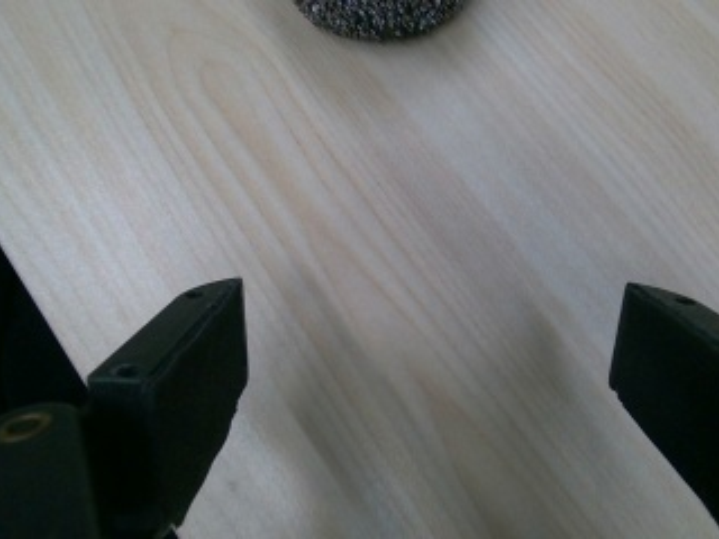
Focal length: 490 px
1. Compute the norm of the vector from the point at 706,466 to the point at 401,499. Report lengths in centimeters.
6.7 cm
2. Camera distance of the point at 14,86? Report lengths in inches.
5.5 in
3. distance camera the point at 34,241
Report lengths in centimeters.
13.2 cm
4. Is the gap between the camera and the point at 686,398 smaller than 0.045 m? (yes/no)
no
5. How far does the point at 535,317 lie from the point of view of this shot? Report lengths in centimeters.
11.9 cm
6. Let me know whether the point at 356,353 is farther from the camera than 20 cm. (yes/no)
no
